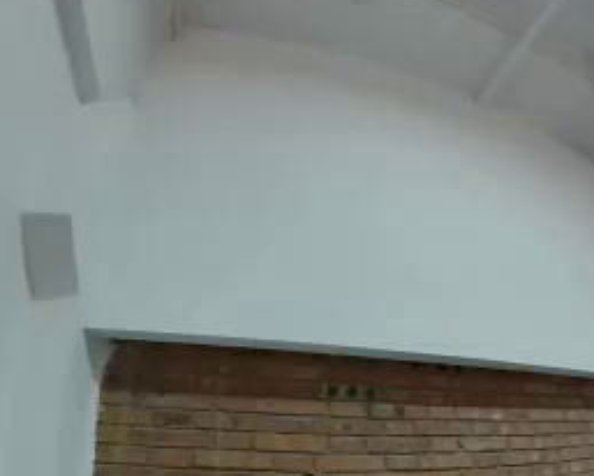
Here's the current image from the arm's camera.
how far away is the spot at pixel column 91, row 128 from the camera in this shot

1094 mm

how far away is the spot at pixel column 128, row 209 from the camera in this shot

1093 mm

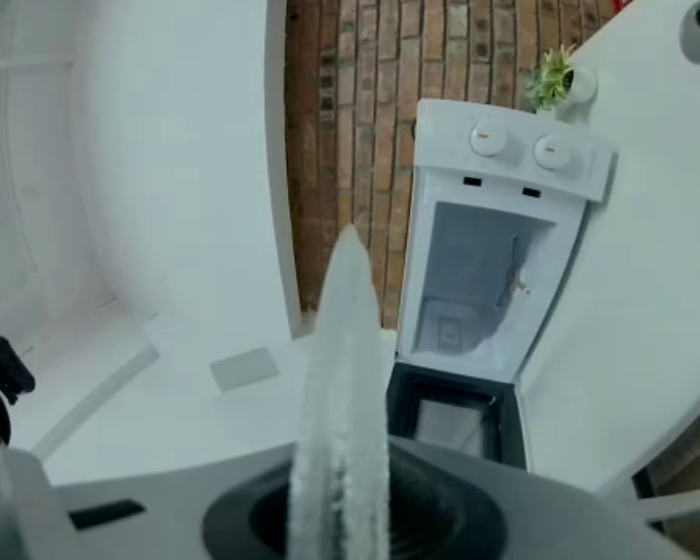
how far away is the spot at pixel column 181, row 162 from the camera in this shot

689 mm

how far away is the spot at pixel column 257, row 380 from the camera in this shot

842 mm

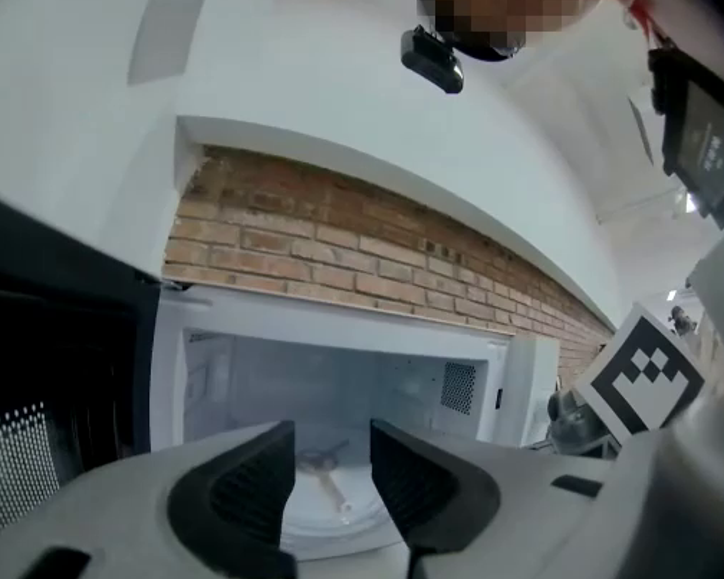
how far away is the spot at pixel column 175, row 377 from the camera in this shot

101 mm

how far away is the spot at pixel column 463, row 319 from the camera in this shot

725 mm

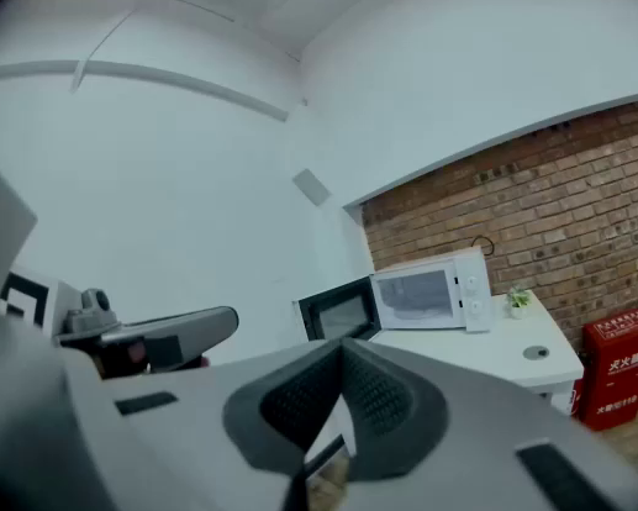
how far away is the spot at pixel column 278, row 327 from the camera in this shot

804 mm

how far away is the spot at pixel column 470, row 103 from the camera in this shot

495 mm

